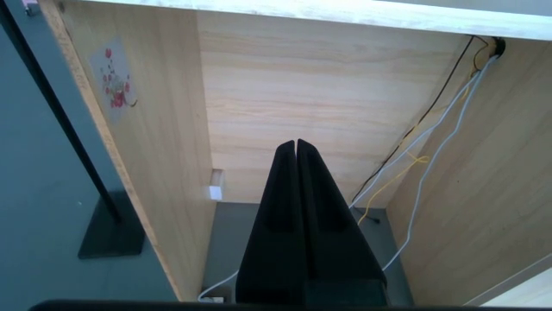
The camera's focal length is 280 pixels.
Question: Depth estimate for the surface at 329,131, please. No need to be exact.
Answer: 36 inches.

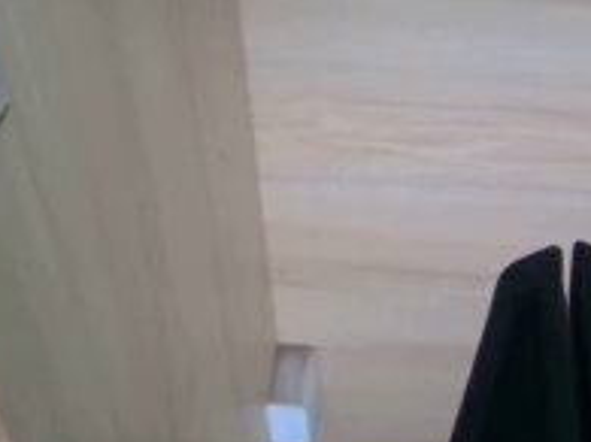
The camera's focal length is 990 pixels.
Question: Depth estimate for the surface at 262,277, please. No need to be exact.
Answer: 37 inches.

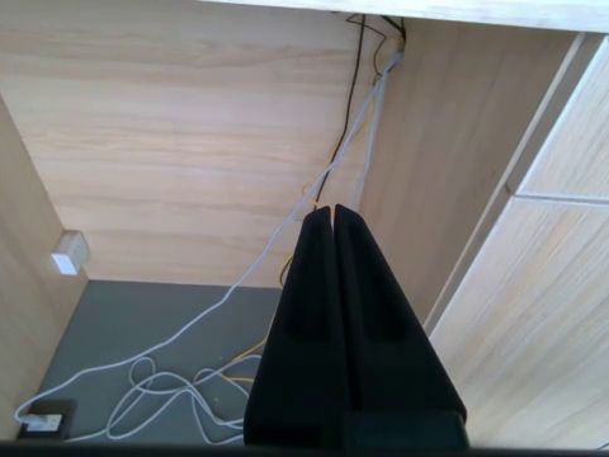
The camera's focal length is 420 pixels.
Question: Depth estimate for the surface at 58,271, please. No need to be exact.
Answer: 40 inches.

